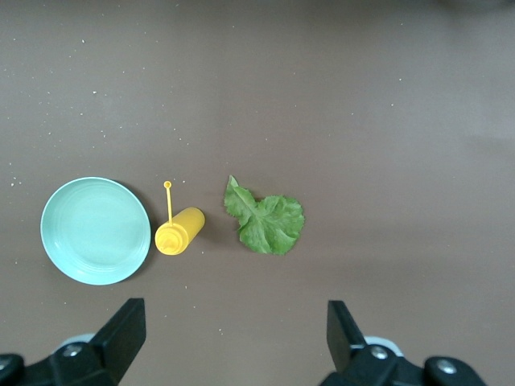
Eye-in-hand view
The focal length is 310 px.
1. 460 mm: is the mint-green plate wider than that? Write 1 for yes and 0 for no.
0
